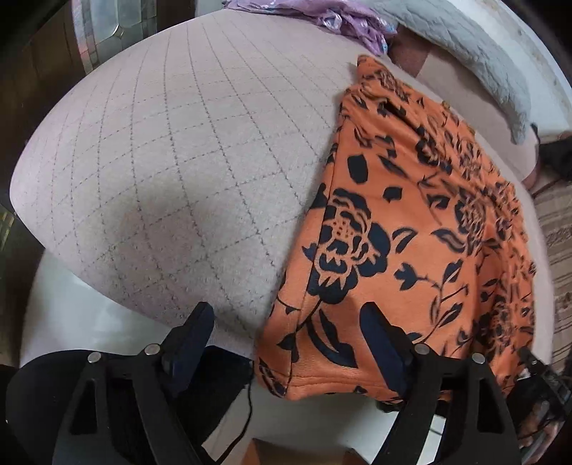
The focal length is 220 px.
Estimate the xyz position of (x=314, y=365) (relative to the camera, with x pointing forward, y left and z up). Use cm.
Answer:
(12.9, -1.9, -7.7)

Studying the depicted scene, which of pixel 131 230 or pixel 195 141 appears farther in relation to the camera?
pixel 195 141

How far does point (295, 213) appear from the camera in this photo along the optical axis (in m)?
0.168

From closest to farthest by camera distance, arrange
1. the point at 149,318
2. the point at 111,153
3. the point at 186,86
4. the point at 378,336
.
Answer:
1. the point at 378,336
2. the point at 149,318
3. the point at 111,153
4. the point at 186,86

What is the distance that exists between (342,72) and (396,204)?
27.0cm

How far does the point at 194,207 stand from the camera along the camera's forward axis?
0.153 m

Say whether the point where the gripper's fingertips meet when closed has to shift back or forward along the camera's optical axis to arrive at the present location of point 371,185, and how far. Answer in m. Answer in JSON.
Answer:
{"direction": "forward", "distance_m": 0.030}

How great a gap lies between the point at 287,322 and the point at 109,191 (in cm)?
18.1

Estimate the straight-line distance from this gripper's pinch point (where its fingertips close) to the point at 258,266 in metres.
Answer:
0.035

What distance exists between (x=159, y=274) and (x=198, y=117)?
157mm

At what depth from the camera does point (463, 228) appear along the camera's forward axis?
0.164m

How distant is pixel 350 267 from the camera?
142 mm

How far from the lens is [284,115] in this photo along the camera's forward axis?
201mm

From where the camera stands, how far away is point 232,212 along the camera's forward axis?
0.158 metres

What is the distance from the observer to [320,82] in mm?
239

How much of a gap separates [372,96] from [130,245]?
0.937ft

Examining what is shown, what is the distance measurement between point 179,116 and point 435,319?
304 millimetres

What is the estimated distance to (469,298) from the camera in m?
0.155

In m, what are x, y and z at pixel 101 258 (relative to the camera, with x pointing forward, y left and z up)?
(0.125, 0.142, -0.008)

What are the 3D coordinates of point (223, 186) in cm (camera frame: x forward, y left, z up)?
(16.3, 4.9, 4.8)

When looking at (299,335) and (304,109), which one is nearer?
(299,335)

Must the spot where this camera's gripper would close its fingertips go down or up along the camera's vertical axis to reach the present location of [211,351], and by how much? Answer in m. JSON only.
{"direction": "down", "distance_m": 0.034}

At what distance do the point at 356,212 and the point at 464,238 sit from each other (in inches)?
4.95

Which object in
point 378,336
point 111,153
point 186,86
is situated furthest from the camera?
point 186,86

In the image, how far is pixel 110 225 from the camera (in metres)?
0.134

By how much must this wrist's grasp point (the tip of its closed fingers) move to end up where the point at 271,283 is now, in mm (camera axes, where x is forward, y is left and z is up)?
(18, 10, 11)

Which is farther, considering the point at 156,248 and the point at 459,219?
the point at 459,219
